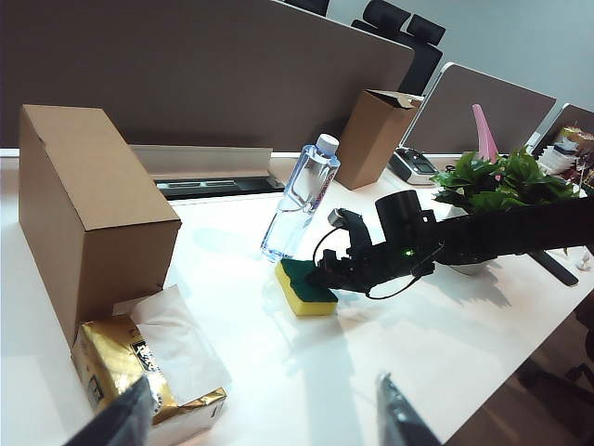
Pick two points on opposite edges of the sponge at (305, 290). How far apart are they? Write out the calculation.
Physical size ~ 11.1 cm
Opposite edges: (284, 258), (322, 315)
Size in the image = sqrt((322 - 284)**2 + (315 - 258)**2) = 69 px
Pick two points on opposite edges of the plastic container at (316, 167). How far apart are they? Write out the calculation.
Physical size ~ 5.9 cm
Opposite edges: (284, 190), (317, 206)
Size in the image = sqrt((317 - 284)**2 + (206 - 190)**2) = 37 px
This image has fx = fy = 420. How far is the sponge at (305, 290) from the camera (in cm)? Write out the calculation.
Distance = focal length * physical size / size in the image = 420 * 11.1 / 69 = 67.6 cm
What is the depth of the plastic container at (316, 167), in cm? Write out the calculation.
Distance = focal length * physical size / size in the image = 420 * 5.9 / 37 = 67.0 cm
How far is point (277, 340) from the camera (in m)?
0.584
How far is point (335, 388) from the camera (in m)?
0.555
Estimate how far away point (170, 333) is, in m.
0.451
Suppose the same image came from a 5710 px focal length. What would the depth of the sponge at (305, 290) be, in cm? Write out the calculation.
Distance = focal length * physical size / size in the image = 5710 * 11.1 / 69 = 918.6 cm
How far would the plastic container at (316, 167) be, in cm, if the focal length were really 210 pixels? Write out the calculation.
Distance = focal length * physical size / size in the image = 210 * 5.9 / 37 = 33.5 cm
